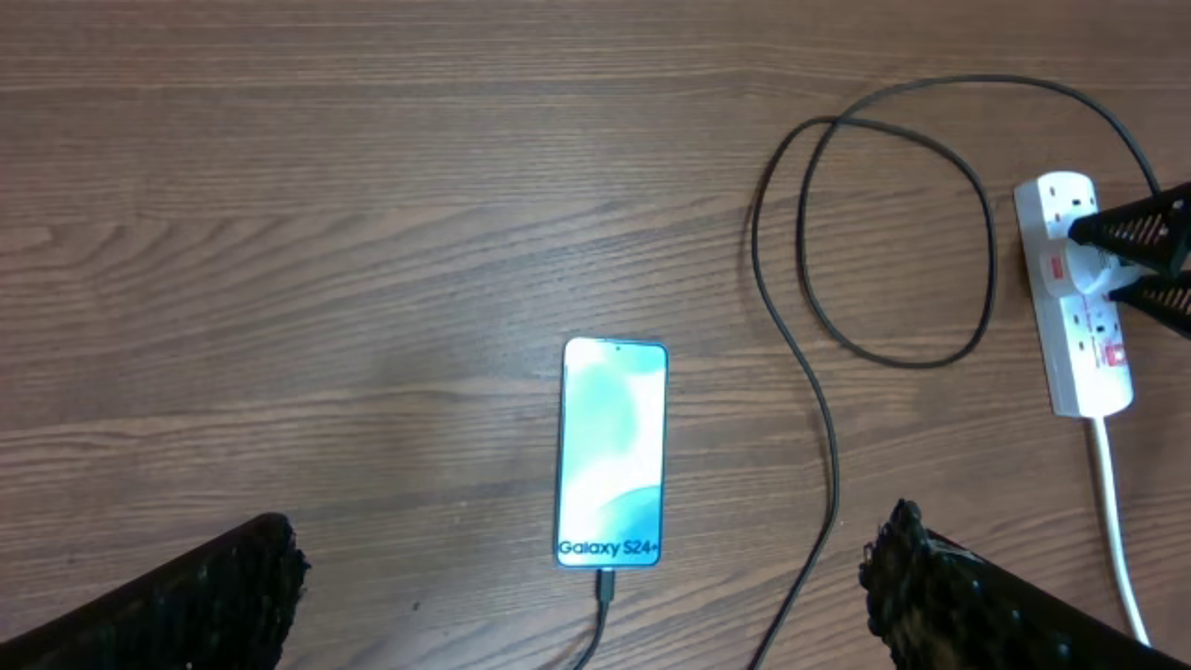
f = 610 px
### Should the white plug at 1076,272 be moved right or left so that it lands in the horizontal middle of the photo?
left

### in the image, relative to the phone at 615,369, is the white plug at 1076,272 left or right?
right

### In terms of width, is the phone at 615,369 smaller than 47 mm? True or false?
False.

